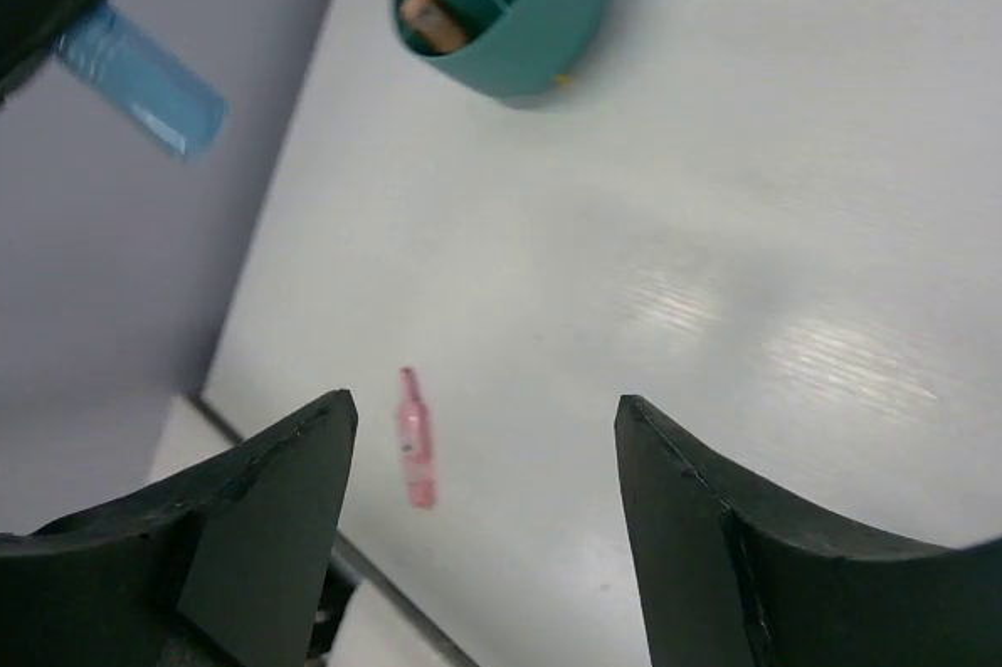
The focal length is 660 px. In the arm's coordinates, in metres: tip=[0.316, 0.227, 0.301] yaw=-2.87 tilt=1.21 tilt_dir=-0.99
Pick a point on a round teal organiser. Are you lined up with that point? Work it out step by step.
Round teal organiser: at (532, 31)
Spot straight below the gripper: (818, 453)
Offset right in the image ≈ -0.133 m
Offset up in the image ≈ 0.281 m
Image right, in the arm's axes = (cos(yaw), sin(yaw)) = (cos(-2.87), sin(-2.87)) = (-0.963, -0.268)
Image up, in the arm's axes = (-sin(yaw), cos(yaw)) = (0.268, -0.963)
Move = offset right × image right + offset up × image up = -0.133 × (-0.963, -0.268) + 0.281 × (0.268, -0.963) = (0.203, -0.235) m
Target = tip + move = (0.316, 0.227) + (0.203, -0.235) = (0.519, -0.008) m
Length of the move = √(0.203² + (-0.235)²) = 0.311 m
Lined up (within 0.02 m)? 0.311 ≥ 0.02, so no
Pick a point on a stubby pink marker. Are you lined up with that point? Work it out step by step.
Stubby pink marker: at (412, 417)
Spot straight below the gripper: (818, 453)
Offset right in the image ≈ -0.312 m
Offset up in the image ≈ 0.037 m
Image right, in the arm's axes = (cos(yaw), sin(yaw)) = (cos(-2.87), sin(-2.87)) = (-0.963, -0.268)
Image up, in the arm's axes = (-sin(yaw), cos(yaw)) = (0.268, -0.963)
Move = offset right × image right + offset up × image up = -0.312 × (-0.963, -0.268) + 0.037 × (0.268, -0.963) = (0.310, 0.048) m
Target = tip + move = (0.316, 0.227) + (0.310, 0.048) = (0.626, 0.275) m
Length of the move = √(0.310² + 0.048²) = 0.314 m
Lined up (within 0.02 m)? 0.314 ≥ 0.02, so no
